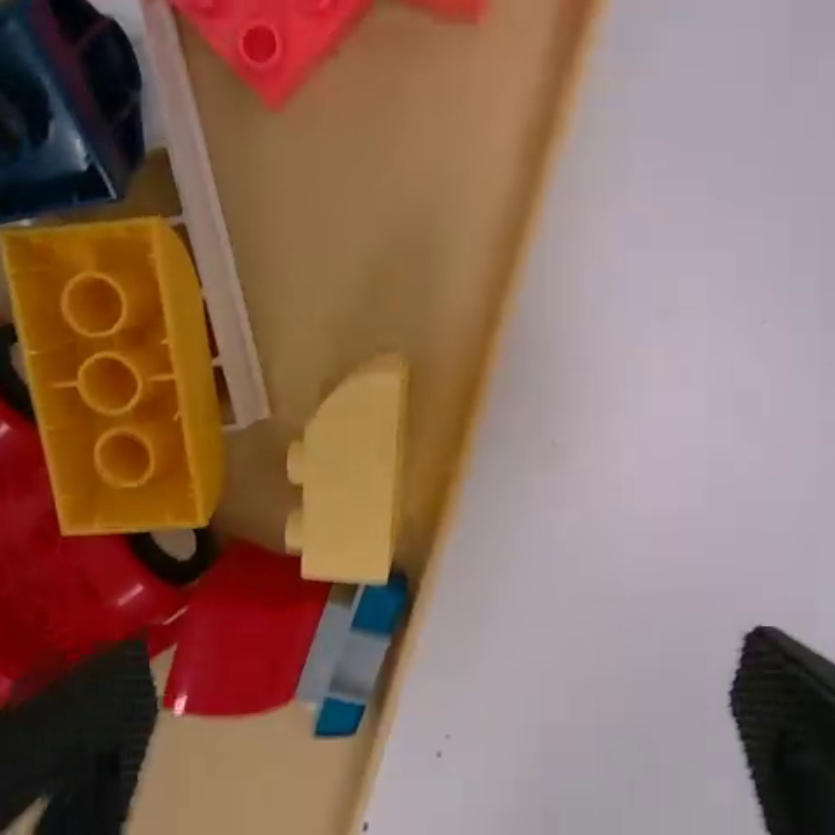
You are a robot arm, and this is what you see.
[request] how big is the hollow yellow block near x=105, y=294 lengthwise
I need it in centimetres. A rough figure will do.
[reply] about 6 centimetres
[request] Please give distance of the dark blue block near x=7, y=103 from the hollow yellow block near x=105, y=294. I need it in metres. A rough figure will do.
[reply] about 0.04 metres
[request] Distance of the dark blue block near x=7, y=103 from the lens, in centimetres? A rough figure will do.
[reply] about 11 centimetres
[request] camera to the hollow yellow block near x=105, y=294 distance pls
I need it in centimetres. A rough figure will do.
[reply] about 14 centimetres
